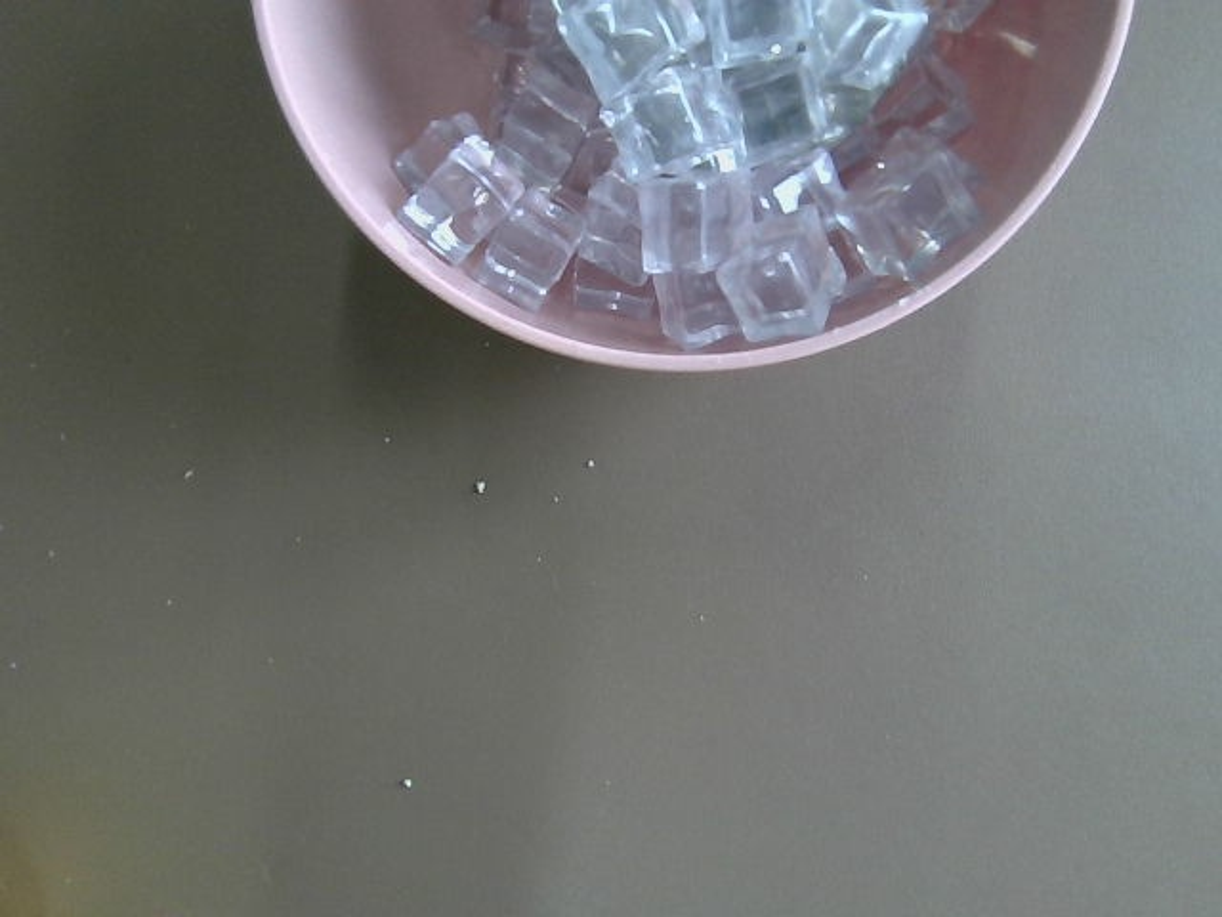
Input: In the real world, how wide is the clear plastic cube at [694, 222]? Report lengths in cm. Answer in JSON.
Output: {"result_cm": 2.7}
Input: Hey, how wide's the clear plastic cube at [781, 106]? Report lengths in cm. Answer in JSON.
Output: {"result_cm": 2.1}
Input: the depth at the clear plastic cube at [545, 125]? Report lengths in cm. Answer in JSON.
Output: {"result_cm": 23.9}
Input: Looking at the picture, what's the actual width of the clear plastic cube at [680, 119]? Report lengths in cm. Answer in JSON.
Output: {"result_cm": 3.2}
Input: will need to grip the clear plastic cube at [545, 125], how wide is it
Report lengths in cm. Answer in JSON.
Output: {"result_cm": 2.2}
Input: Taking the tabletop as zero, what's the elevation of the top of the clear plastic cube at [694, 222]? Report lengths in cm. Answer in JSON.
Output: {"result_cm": 7.9}
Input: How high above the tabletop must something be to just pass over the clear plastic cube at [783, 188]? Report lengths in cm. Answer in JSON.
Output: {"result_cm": 7.6}
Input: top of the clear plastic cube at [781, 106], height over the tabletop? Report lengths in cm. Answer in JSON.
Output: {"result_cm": 8.3}
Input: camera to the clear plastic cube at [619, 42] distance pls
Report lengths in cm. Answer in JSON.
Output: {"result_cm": 20.8}
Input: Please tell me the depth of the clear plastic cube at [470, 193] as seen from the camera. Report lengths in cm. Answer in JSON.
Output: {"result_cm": 22.9}
